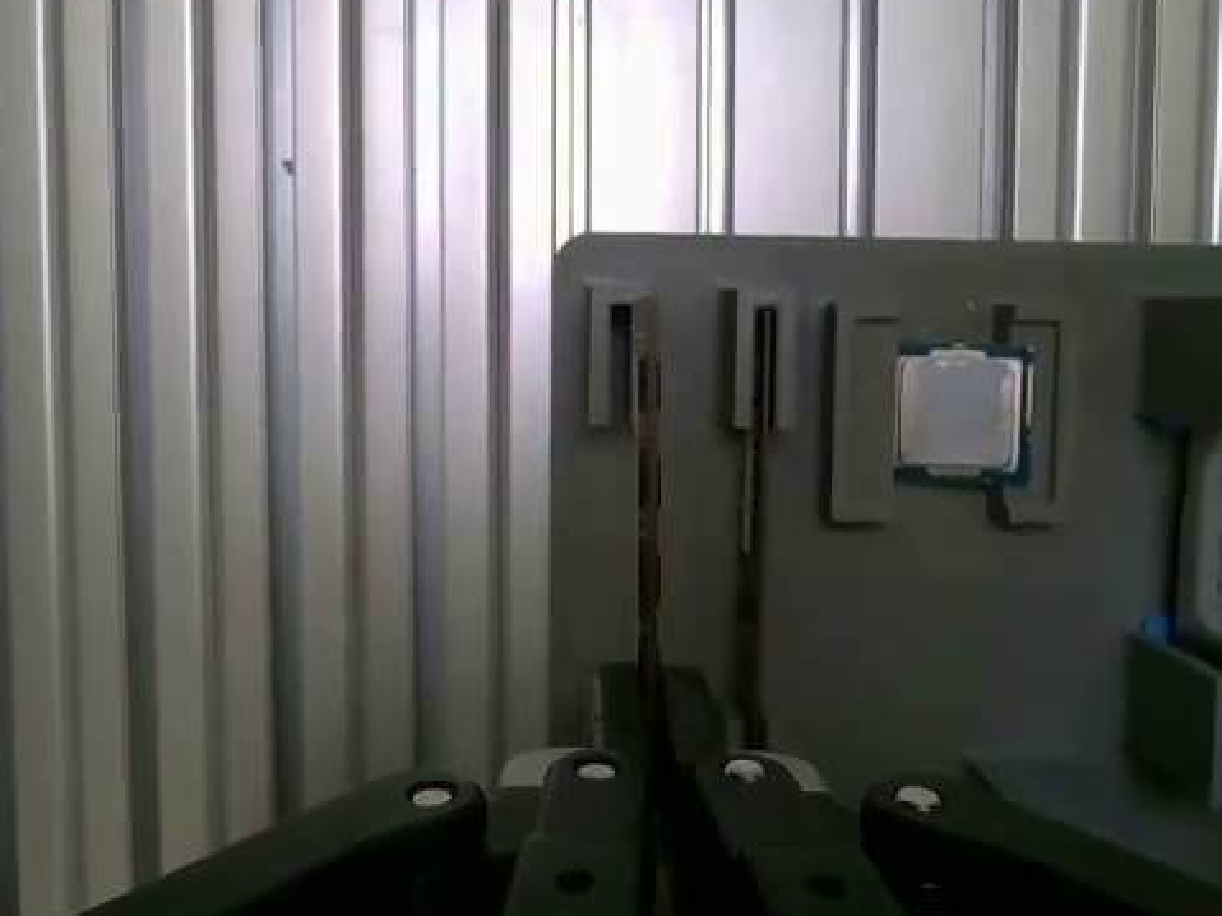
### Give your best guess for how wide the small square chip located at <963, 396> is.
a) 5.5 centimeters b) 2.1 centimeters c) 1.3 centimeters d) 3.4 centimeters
d

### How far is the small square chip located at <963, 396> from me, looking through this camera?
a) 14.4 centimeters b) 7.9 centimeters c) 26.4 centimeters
c

